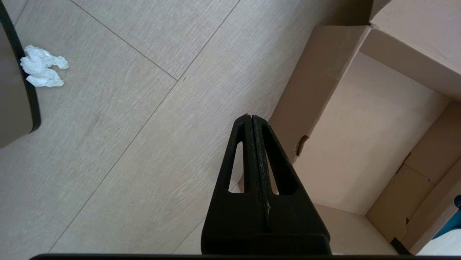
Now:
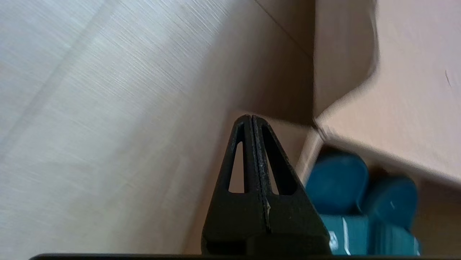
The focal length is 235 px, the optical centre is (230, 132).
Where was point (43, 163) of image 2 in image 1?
[239, 58]
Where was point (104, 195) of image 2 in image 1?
[261, 81]
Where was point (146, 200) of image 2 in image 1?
[280, 89]
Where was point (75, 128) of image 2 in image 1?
[257, 40]
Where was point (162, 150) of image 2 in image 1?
[295, 59]
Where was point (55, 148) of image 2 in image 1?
[246, 50]
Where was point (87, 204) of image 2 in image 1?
[252, 85]
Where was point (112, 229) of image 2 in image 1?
[260, 102]
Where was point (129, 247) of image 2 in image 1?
[265, 114]
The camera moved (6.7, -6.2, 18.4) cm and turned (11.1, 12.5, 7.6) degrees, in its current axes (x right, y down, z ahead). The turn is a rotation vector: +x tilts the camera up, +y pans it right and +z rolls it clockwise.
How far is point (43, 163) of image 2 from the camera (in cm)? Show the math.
In image 1: (239, 58)
Lens distortion: small
Corrected for the turn = (239, 58) rotated by (-11.1, -12.5, -7.6) degrees = (181, 108)
Shift in x = 181 - 43 = 138 px
Pixels from centre = 181 - 230 = -49 px
Depth = (focal length · move right - pixels from centre · move ahead) / shift = (235 · 6.7 - (-49) · 18.4) / 138 = (1574.5 - (-901.6)) / 138 = 2476.1 / 138 = 17.9 cm
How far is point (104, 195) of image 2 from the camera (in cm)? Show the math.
In image 1: (261, 81)
Lens distortion: small
Corrected for the turn = (261, 81) rotated by (-11.1, -12.5, -7.6) degrees = (206, 127)
Shift in x = 206 - 104 = 102 px
Pixels from centre = 206 - 230 = -24 px
Depth = (focal length · move right - pixels from centre · move ahead) / shift = (235 · 6.7 - (-24) · 18.4) / 102 = (1574.5 - (-441.6)) / 102 = 2016.1 / 102 = 19.8 cm
